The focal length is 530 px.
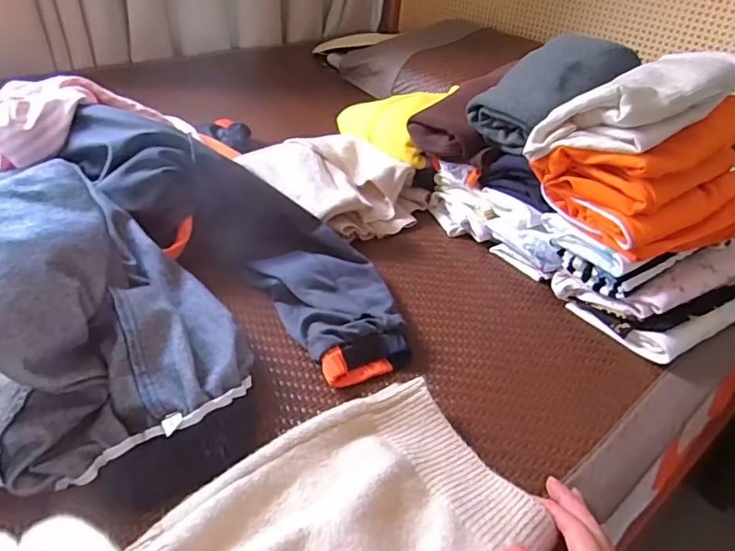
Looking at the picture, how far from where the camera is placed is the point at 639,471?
45.2 centimetres

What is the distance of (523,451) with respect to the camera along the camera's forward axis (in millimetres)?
462

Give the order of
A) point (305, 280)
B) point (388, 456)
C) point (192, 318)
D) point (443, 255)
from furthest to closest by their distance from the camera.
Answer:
1. point (443, 255)
2. point (305, 280)
3. point (192, 318)
4. point (388, 456)

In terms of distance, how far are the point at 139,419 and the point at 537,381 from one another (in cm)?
35.9

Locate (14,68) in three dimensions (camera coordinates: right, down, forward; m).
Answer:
(-0.737, -0.437, 1.137)

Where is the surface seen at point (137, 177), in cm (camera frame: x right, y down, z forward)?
(-25.6, -11.1, 60.5)

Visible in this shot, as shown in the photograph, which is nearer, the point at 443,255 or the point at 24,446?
the point at 24,446

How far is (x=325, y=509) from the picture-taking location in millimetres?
376

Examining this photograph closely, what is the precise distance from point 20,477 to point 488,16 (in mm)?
1434

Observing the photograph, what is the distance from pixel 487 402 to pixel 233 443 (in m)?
0.23

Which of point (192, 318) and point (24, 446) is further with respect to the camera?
point (192, 318)

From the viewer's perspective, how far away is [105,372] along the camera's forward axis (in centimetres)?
43.9

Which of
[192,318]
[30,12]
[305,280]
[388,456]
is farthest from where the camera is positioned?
[30,12]

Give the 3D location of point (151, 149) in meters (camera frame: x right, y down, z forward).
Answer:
(-0.246, -0.146, 0.617)

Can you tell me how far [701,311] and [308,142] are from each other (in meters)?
0.56

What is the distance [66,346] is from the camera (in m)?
0.42

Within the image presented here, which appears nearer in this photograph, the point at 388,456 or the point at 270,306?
the point at 388,456

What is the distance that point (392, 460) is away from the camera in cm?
41.3

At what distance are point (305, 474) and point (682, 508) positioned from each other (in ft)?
3.23

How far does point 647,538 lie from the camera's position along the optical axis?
113.2cm

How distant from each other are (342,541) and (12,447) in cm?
25.8

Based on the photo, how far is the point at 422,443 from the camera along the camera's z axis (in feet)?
1.46

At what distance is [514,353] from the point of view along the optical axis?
55.2 centimetres
